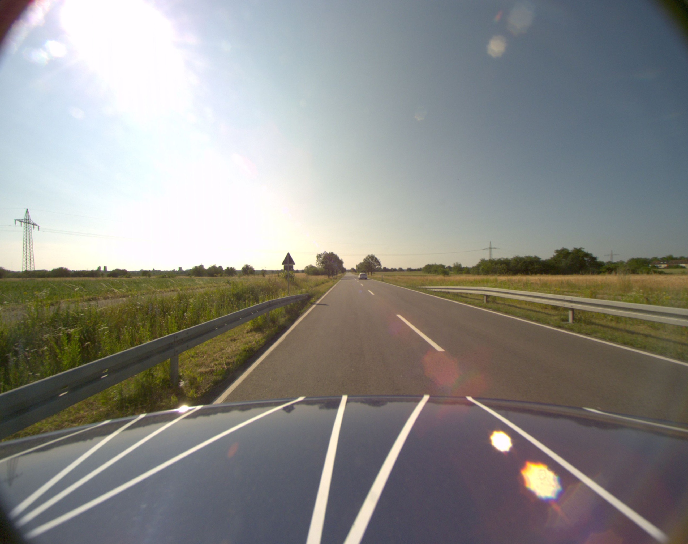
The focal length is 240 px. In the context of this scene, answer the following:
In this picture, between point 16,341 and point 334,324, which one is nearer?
point 16,341

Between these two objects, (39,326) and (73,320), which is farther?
(73,320)

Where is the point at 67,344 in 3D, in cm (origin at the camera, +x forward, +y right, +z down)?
(370, -426, 107)

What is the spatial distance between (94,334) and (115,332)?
33.0 inches

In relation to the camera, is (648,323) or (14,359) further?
(648,323)

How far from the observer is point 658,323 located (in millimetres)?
4546

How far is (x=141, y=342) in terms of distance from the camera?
17.0 ft

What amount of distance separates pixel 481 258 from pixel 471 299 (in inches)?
2925

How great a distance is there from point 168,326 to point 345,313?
18.7 ft

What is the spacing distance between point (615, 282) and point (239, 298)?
18942 millimetres

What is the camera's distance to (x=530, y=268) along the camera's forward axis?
70.1 m

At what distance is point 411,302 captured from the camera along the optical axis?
40.8ft

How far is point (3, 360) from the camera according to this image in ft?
11.6

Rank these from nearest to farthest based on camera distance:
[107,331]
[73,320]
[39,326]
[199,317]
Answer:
[39,326]
[73,320]
[107,331]
[199,317]

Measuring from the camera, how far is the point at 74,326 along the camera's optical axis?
4957 mm

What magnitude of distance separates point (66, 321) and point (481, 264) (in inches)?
3417

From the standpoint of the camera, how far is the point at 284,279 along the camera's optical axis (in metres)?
22.8

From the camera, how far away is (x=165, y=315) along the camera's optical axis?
6640 mm

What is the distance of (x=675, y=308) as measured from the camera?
6.83m

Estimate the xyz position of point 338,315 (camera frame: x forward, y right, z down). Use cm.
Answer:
(957, -29, 160)

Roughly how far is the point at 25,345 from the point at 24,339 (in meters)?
0.35

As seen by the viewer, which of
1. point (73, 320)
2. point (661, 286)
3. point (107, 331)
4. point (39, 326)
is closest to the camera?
point (39, 326)

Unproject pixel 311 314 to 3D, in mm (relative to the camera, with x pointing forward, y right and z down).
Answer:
(9698, -1357, 1605)
